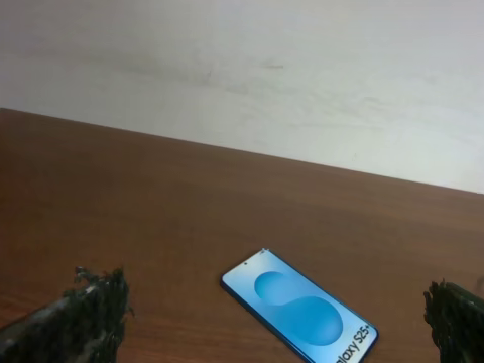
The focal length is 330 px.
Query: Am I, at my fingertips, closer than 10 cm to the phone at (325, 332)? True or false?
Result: False
